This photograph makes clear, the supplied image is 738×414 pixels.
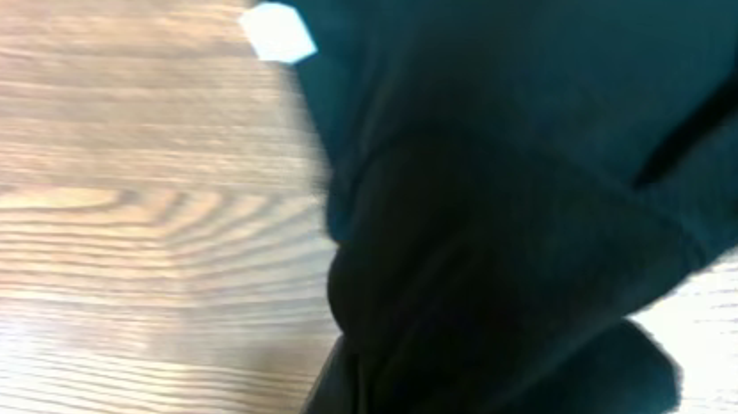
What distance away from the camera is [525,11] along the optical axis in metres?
0.292

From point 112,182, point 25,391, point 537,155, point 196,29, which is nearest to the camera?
point 537,155

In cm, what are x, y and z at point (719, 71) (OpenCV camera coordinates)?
(18.2, -7.0, 28.6)

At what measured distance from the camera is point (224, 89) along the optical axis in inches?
13.42

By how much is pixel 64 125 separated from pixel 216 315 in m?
0.153

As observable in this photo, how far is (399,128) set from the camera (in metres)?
0.313

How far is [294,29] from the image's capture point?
323 mm

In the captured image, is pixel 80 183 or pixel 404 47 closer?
pixel 404 47

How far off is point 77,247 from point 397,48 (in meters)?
0.249

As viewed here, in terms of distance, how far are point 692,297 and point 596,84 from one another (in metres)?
0.139

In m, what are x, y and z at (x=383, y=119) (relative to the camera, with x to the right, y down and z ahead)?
(0.008, -0.048, 0.318)

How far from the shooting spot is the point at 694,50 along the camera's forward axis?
28.5 cm

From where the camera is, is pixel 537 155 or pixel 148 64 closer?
pixel 537 155

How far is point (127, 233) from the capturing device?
38.1 centimetres

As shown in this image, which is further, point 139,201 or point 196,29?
point 139,201

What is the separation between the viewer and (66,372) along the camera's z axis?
0.423m

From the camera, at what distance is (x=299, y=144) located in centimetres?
34.3

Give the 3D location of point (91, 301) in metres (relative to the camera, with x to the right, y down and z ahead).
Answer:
(-0.186, 0.063, 0.401)

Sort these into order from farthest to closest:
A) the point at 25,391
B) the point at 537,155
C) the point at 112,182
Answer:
1. the point at 25,391
2. the point at 112,182
3. the point at 537,155

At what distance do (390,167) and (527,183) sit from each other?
7.3 cm

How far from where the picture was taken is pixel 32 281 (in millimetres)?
405

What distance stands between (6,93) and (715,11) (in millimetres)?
416

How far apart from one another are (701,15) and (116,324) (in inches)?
15.85
